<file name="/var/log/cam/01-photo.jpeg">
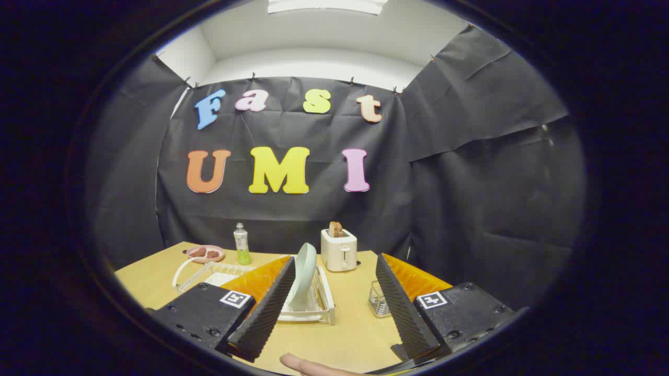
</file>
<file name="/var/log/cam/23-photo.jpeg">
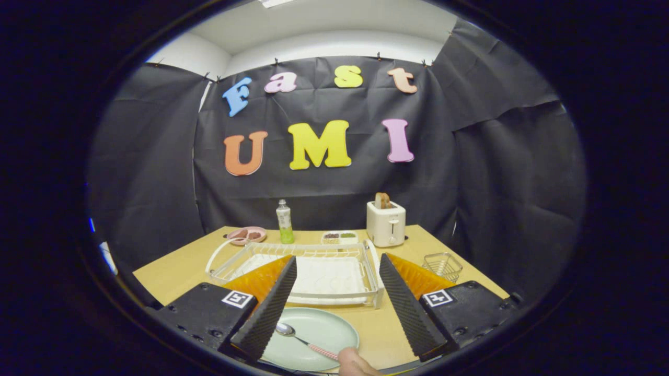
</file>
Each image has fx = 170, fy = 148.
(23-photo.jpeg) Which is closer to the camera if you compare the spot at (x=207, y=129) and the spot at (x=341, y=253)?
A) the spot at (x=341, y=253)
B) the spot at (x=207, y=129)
A)
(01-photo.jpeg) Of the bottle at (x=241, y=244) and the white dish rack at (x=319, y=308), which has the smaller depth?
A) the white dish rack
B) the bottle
A)
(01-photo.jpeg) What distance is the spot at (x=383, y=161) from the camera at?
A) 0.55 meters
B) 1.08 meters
B)
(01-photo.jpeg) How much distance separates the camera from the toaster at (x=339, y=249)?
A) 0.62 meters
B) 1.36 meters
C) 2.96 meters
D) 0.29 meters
A)
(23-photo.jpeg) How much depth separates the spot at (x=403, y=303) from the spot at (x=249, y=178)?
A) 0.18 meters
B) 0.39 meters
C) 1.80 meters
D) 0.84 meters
D)
